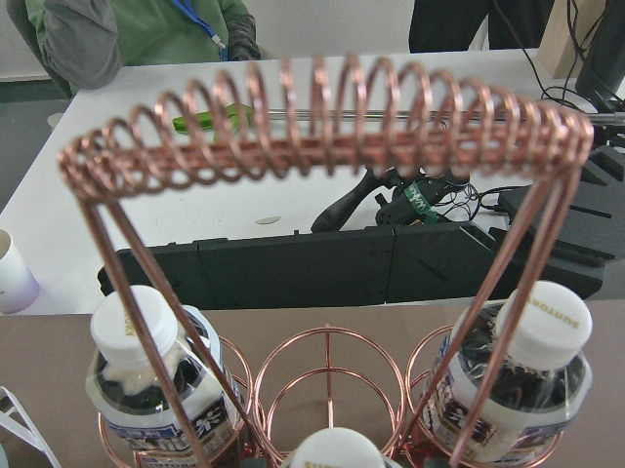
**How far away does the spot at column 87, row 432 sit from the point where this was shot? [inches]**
14.3 inches

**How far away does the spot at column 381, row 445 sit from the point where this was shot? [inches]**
13.6 inches

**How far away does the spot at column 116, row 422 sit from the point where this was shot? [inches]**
7.7 inches

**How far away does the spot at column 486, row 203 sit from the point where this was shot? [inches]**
24.7 inches

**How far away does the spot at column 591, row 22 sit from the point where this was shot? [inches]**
30.5 inches

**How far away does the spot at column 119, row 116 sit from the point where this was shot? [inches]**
31.9 inches

